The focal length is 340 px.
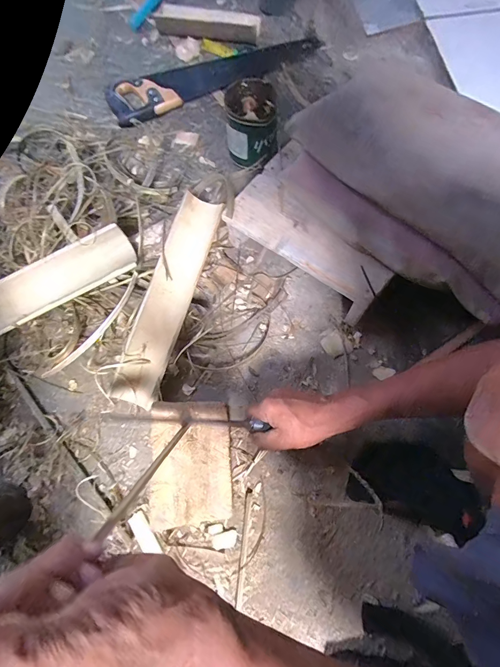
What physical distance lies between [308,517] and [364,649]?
0.539 ft

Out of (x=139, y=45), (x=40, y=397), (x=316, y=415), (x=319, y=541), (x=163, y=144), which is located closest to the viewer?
(x=316, y=415)

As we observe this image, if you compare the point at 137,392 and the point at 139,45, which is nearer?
the point at 137,392

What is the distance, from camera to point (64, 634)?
0.488 feet

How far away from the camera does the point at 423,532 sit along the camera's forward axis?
46.8 cm

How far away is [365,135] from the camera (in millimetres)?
501

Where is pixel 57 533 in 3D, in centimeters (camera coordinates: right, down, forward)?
(-27.5, 28.5, 48.1)

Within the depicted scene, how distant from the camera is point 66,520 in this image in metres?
0.485

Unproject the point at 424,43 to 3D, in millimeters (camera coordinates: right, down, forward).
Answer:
(361, -599, 697)

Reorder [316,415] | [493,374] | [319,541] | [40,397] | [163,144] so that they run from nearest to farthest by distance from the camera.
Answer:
[493,374] → [316,415] → [319,541] → [40,397] → [163,144]

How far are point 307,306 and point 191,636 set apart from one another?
0.477 m

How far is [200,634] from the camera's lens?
193 millimetres

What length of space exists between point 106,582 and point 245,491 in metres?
0.345

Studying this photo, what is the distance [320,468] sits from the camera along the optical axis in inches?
20.19

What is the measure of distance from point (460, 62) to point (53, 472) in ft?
3.846

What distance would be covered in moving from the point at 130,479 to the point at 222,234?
44.0 cm

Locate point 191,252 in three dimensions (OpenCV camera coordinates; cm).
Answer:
(-9.8, -13.6, 56.5)

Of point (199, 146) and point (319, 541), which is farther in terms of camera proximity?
point (199, 146)

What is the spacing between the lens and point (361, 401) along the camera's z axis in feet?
1.323

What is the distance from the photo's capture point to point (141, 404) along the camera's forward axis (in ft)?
1.752

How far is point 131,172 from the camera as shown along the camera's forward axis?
68.1cm

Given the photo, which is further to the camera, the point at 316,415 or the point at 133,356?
the point at 133,356

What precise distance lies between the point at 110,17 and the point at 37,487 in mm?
1002
